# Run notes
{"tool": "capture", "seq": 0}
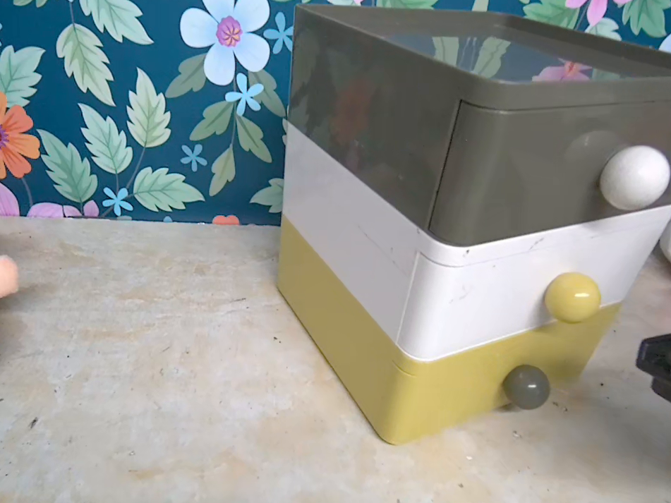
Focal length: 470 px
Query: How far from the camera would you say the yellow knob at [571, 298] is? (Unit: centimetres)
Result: 27.9 cm.
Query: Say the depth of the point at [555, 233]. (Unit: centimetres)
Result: 26.5 cm.
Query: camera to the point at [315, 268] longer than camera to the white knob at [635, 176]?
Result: Yes.
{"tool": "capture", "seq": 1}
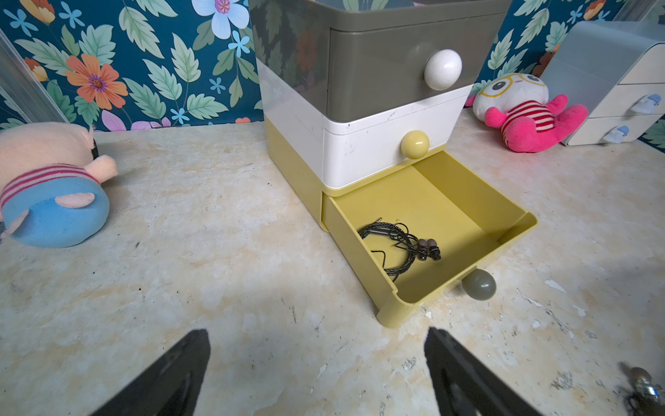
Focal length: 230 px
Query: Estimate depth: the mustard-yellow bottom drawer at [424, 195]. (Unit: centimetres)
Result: 35.1 cm.
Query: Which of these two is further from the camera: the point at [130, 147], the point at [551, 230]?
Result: The point at [130, 147].
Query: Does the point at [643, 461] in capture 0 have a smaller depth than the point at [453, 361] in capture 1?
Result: No.
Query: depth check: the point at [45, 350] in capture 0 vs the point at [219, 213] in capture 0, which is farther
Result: The point at [219, 213] in capture 0.
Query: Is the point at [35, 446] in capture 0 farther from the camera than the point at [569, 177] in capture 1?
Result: No.
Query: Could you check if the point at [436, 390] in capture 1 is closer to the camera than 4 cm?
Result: No.
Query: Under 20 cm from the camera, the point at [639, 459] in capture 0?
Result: No.
